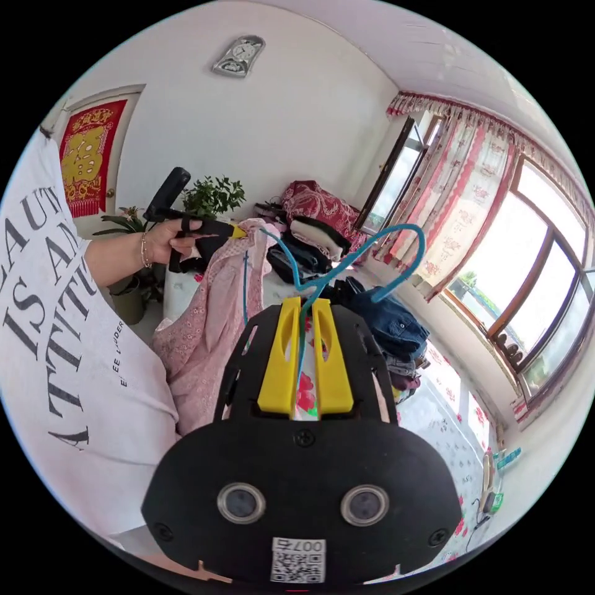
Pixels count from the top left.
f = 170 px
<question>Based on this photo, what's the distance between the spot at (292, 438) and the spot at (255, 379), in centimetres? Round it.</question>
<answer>approx. 3 cm</answer>
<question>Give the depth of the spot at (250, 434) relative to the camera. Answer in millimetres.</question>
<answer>approx. 45 mm</answer>
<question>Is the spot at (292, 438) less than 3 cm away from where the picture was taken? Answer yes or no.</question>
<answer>no</answer>
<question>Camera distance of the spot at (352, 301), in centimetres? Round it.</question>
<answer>approx. 78 cm</answer>
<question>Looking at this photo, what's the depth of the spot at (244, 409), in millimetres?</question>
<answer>approx. 57 mm</answer>
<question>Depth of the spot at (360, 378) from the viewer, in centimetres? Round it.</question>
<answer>approx. 7 cm</answer>
